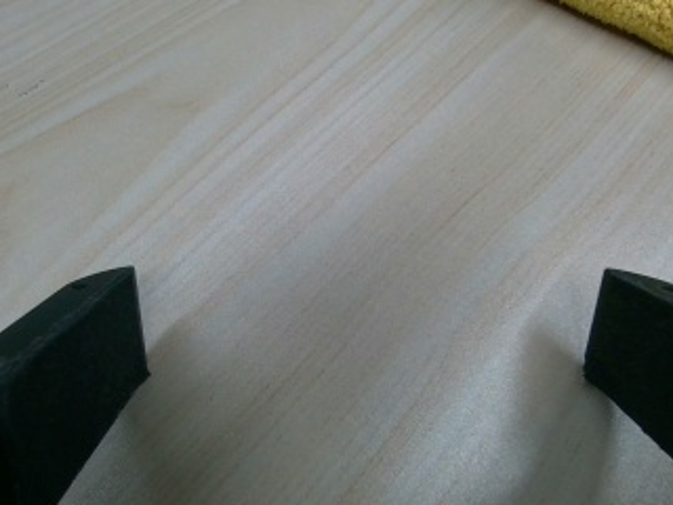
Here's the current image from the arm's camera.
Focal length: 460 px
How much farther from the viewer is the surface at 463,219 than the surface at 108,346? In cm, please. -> ~4.3 cm
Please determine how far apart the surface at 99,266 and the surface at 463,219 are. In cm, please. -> ~9.0 cm
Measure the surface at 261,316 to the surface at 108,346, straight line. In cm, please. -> ~3.7 cm
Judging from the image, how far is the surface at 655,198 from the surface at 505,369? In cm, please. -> ~6.4 cm
